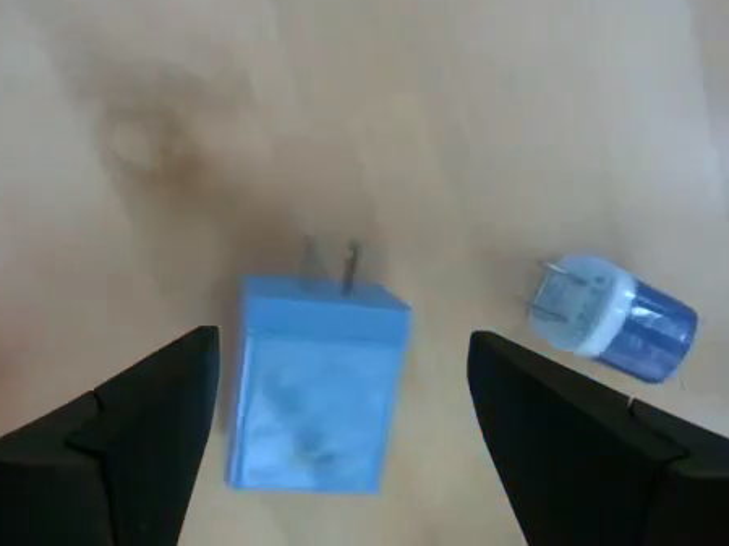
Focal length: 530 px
<question>Is the small plug at pixel (613, 313) to the right of the blue plug block at pixel (315, 386) or to the left of it, in the image?</question>
<answer>Right.</answer>
<question>As seen in this image, should the gripper go down or up to line up with the blue plug block at pixel (315, 386)?</question>
<answer>Down.</answer>
<question>Is 4 centimetres forward too short, in the sense that the gripper's fingertips would stop short of the blue plug block at pixel (315, 386)?</question>
<answer>No.</answer>
<question>Along the gripper's pointing axis, does a displacement of 6 centimetres leave the fingertips short of the plane level with the small plug at pixel (613, 313)?</question>
<answer>No.</answer>
